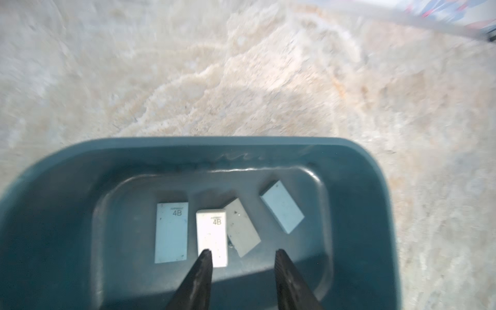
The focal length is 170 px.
Can you confirm whether the pale blue eraser at (172, 233) is narrower than 1.5 inches? Yes or no?
Yes
Along the camera's axes, how far is it from the pale blue eraser at (172, 233) to the white eraser at (212, 235) in each of left/right, up/down and forward/back? In inches, please.
Right 1.3 inches / down 0.1 inches / forward 0.1 inches
Camera directions only: what left/right, up/down and forward/back move takes the white eraser at (212, 235) to the grey eraser at (241, 228)? In inches, please.
Right 1.0 inches / up 0.0 inches / forward 0.5 inches
